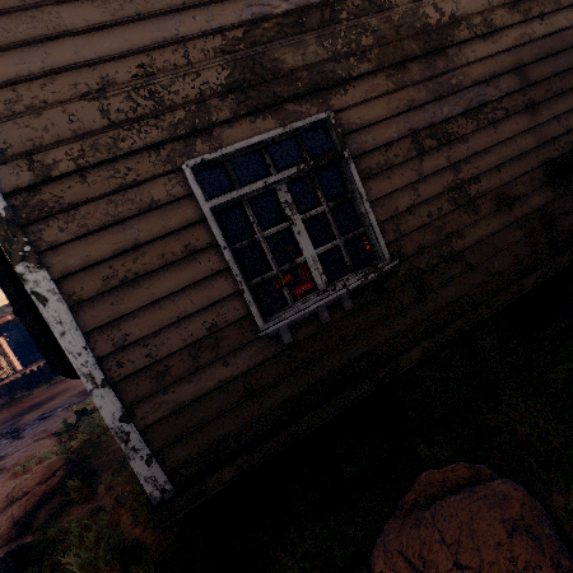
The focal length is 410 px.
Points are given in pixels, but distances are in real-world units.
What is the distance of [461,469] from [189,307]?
2566 mm

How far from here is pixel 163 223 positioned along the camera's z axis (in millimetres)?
3253

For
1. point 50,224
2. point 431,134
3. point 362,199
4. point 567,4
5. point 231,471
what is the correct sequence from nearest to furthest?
point 50,224 → point 231,471 → point 362,199 → point 431,134 → point 567,4

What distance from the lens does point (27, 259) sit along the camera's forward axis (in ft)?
9.75

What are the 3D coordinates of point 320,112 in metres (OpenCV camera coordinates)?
(0.31, -1.53, 3.61)

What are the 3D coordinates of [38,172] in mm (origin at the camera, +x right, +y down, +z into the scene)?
(-1704, -788, 3002)

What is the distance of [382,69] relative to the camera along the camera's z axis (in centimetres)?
380

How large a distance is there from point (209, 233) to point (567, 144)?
13.9 ft

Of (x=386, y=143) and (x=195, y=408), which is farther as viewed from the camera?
(x=386, y=143)

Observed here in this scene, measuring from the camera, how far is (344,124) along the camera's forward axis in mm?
3687

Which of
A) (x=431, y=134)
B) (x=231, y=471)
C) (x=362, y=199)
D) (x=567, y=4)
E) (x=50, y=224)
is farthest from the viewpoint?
(x=567, y=4)

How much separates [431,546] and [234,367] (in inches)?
76.7

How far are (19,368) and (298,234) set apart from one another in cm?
2303

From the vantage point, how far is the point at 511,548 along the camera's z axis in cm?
231

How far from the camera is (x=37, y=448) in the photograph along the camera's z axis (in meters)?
10.3

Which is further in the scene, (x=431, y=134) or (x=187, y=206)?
(x=431, y=134)

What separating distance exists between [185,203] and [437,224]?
7.98 ft

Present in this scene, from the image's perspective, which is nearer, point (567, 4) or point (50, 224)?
point (50, 224)

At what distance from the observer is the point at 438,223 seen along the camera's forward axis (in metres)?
4.03

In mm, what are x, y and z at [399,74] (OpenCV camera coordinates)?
(1083, -2011, 3846)

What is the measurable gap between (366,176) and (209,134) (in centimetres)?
143

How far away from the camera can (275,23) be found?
137 inches

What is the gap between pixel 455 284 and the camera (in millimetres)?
4117
